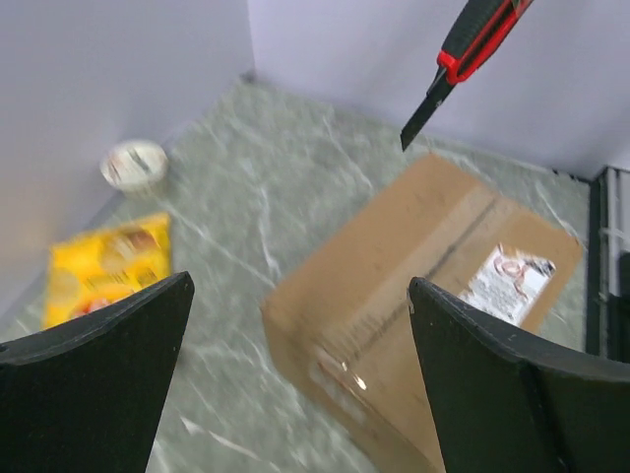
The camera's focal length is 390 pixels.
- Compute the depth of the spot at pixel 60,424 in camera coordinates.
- 2.9 inches
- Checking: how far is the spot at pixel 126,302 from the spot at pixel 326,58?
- 29.0 inches
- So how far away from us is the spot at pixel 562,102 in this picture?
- 25.0 inches
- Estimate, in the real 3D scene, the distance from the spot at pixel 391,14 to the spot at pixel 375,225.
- 17.7 inches
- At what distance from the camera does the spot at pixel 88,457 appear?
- 3.3 inches
